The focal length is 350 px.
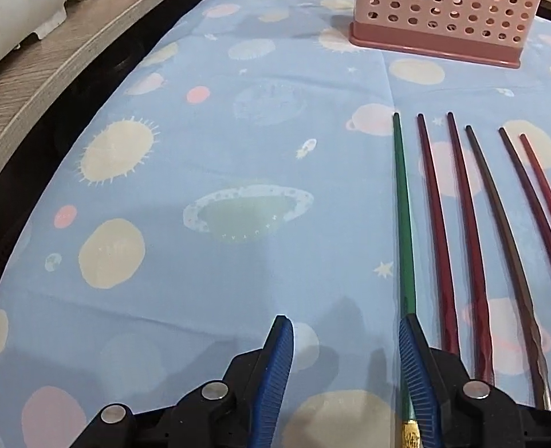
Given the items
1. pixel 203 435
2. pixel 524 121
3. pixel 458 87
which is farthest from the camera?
pixel 458 87

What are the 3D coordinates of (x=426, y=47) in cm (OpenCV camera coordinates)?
(13.9, -17.5, 28.9)

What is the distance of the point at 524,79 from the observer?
267 millimetres

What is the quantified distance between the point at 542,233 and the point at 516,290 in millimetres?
49

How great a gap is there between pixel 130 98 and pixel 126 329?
212mm

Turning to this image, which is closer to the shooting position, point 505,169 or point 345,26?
point 505,169

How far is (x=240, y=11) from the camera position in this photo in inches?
15.11

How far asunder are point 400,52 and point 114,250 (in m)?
0.296

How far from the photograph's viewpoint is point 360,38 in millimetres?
305

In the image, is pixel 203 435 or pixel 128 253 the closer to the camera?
pixel 203 435

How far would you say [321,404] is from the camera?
0.138 metres

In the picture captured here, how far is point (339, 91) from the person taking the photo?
26.1cm

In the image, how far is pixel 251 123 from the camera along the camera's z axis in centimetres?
24.7

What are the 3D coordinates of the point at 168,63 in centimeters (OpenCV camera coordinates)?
(-11.3, -15.8, 31.7)

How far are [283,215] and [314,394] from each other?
0.098 m

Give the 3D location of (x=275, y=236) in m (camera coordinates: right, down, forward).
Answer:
(0.000, 0.006, 0.190)

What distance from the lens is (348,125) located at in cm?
23.6

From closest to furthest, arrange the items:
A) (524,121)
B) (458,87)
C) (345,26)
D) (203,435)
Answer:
1. (203,435)
2. (524,121)
3. (458,87)
4. (345,26)

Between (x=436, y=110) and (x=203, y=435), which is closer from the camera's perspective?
(x=203, y=435)

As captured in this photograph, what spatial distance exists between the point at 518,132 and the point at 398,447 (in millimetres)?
241

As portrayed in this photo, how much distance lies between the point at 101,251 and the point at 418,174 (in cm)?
20.2

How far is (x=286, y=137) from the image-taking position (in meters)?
0.234

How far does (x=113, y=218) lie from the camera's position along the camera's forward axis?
8.33 inches
